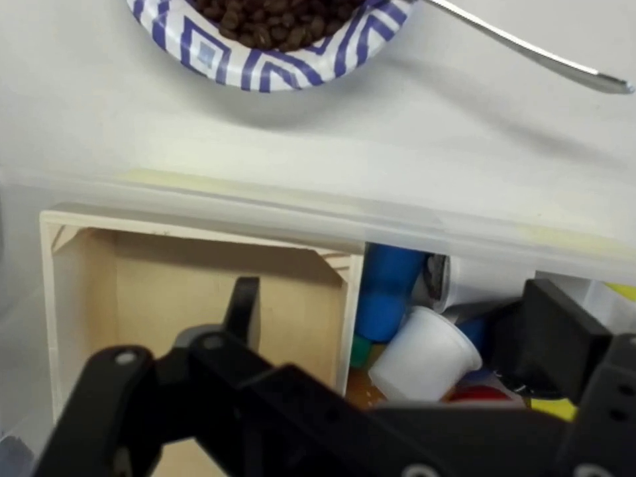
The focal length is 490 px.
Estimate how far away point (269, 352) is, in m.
0.264
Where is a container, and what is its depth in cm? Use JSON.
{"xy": [285, 216], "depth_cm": 16.9}
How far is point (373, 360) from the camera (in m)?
0.289
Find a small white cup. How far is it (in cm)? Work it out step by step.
Pixel: (430, 355)
Endpoints: (391, 341), (454, 384)
Apparent size = sqrt((454 - 391)^2 + (384 - 341)^2) = 76 px
Real size ≈ 3.9 cm
Distance from the camera = focal length * real size / apparent size = 490 * 3.9 / 76 = 25.1 cm
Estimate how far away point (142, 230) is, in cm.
19.3
